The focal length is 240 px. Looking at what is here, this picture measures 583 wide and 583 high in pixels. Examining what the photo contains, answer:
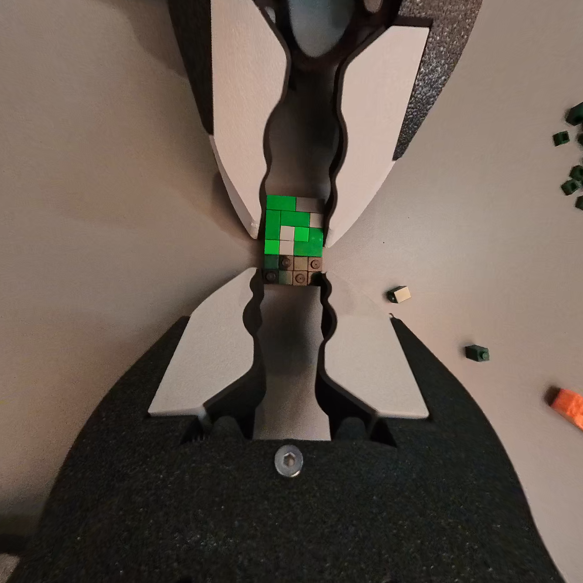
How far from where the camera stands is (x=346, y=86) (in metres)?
0.09

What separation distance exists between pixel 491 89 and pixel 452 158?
5.4cm

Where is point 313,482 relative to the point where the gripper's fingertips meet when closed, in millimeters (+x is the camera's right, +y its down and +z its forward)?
(4, 46, -97)

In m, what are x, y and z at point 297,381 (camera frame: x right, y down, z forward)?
(0.004, 0.057, 0.154)

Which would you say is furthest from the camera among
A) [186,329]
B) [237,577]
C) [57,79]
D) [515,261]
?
[515,261]

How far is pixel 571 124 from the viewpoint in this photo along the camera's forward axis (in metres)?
0.17

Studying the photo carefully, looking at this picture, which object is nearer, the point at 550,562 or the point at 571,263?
the point at 550,562

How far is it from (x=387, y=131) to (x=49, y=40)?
18.9cm

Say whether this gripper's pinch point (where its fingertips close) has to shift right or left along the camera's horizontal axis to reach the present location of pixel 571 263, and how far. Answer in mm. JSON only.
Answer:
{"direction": "right", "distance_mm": 199}

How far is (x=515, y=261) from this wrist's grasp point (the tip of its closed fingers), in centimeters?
15.7

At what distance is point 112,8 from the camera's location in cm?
13.7

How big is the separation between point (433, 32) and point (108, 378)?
0.21 meters

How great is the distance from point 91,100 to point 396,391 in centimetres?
20.7

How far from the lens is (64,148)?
0.14 metres

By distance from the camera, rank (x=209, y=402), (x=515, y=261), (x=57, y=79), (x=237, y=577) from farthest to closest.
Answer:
(x=515, y=261) > (x=57, y=79) > (x=209, y=402) > (x=237, y=577)

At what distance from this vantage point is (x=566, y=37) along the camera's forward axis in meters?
0.17

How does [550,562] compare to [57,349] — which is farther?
[57,349]

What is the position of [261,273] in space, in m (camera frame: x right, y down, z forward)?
(-0.016, -0.010, 0.127)

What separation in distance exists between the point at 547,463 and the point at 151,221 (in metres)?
0.31

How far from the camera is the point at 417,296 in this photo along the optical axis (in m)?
0.16

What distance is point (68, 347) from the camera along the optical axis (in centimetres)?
13.9

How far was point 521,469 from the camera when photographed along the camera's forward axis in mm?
174

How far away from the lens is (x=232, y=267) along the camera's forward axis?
0.487 ft

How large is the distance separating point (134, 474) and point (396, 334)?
3.13 inches

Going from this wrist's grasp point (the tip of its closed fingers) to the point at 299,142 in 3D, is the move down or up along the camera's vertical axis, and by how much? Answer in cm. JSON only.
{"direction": "up", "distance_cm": 8.2}

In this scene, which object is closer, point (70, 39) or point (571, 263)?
point (70, 39)

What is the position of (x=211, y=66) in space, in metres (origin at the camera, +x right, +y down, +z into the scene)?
(-0.029, -0.082, 0.089)
